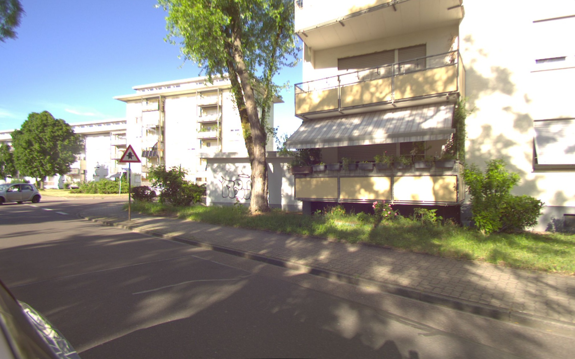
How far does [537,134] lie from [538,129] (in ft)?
0.52

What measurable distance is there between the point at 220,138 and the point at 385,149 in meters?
43.9

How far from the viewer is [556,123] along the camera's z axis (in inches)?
318

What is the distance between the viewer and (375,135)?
7.88 meters

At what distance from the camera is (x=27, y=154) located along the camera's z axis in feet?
134

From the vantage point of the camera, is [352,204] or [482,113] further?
[352,204]

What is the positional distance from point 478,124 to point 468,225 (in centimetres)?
316

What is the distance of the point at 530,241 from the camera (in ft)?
20.8

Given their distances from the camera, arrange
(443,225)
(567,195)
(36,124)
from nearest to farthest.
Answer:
(443,225) < (567,195) < (36,124)

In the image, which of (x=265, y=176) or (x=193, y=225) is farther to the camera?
(x=265, y=176)

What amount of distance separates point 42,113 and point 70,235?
47635 mm

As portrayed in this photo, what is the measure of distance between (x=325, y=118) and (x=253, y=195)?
19.2 feet

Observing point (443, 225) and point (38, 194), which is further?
point (38, 194)

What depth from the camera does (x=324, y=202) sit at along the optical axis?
11.1 meters

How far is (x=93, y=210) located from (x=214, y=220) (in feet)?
34.1

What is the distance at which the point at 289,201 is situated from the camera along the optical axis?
44.5 ft

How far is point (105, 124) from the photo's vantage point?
214ft

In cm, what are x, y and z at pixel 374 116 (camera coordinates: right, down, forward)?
(272, -177, 885)

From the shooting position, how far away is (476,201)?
778 centimetres

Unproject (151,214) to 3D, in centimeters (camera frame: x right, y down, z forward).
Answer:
(-618, 166, 1406)

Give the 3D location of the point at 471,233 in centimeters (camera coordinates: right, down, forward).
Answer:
(415, 119, 658)

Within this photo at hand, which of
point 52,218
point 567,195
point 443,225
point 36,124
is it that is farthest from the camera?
point 36,124

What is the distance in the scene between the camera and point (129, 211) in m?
15.5
